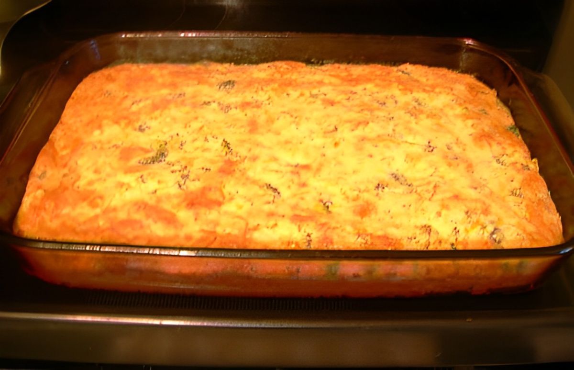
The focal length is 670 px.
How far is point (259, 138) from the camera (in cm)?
44.0
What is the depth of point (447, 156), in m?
0.428
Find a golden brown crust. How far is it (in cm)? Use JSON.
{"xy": [287, 162], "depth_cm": 42.5}
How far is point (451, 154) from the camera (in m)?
0.430
